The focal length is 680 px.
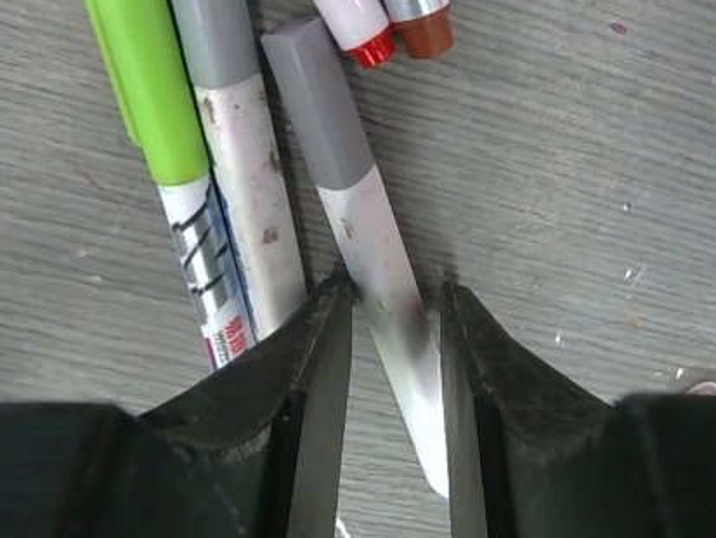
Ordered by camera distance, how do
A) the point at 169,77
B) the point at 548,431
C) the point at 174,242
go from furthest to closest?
the point at 174,242, the point at 169,77, the point at 548,431

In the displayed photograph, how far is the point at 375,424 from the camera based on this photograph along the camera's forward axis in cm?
17.2

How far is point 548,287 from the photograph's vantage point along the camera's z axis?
0.501ft

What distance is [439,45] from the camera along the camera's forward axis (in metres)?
0.118

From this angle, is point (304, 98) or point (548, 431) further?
point (304, 98)

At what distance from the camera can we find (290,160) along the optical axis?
5.43 inches

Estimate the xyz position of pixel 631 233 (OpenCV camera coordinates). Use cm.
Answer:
(6.0, -0.8, 14.6)

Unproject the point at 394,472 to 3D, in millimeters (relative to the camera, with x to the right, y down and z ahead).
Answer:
(10, 53, 181)

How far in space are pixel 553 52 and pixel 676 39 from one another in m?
0.024

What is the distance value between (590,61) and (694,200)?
0.133 feet

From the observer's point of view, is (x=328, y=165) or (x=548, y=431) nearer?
(x=548, y=431)

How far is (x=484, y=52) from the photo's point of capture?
0.126 metres

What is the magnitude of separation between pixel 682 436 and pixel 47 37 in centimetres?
12.6

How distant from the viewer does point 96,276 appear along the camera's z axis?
150mm

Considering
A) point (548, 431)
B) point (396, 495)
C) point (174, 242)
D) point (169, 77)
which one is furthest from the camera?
point (396, 495)

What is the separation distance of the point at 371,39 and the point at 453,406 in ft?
0.210

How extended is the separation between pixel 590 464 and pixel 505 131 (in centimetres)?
10.0

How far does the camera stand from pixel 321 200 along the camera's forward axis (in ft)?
0.452

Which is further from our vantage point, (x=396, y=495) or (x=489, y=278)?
(x=396, y=495)

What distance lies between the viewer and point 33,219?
14.3cm

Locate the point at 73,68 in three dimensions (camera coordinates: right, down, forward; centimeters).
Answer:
(-5.3, -3.7, 12.7)

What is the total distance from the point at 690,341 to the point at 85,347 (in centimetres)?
14.2

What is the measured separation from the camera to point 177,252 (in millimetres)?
147
